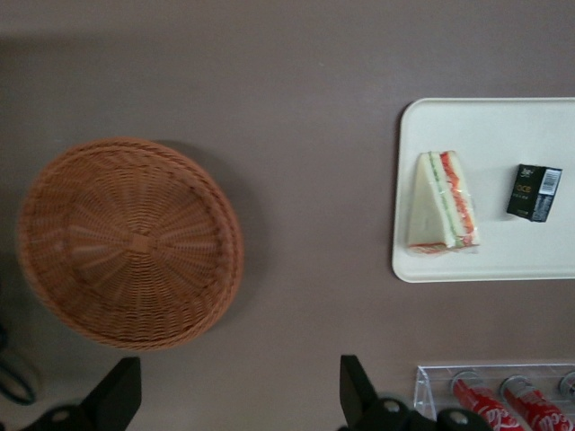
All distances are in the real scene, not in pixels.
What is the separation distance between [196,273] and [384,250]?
281mm

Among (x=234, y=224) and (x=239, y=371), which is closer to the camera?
(x=234, y=224)

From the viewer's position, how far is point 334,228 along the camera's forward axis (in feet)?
1.69

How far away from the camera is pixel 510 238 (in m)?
0.52

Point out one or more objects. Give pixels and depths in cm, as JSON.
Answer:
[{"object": "cream tray", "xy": [502, 255], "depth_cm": 53.0}, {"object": "small black box", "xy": [535, 191], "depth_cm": 45.9}, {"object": "reddish-brown wicker basket", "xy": [129, 242], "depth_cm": 50.0}, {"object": "sandwich", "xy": [440, 203], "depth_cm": 46.0}]

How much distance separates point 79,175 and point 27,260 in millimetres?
134

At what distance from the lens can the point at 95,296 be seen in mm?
508

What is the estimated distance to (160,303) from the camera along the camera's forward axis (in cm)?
51.9

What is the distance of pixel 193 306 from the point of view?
50.7 centimetres

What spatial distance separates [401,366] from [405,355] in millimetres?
23

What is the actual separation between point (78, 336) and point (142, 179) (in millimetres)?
282

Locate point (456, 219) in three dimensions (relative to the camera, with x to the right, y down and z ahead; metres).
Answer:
(0.215, -0.001, 0.448)

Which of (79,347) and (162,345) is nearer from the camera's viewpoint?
(162,345)

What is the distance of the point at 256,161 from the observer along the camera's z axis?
0.49 meters

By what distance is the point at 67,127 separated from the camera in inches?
18.50

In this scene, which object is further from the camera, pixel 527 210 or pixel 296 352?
pixel 296 352

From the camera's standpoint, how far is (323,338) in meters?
0.56

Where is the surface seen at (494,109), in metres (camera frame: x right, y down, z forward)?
(0.282, -0.153, 0.477)
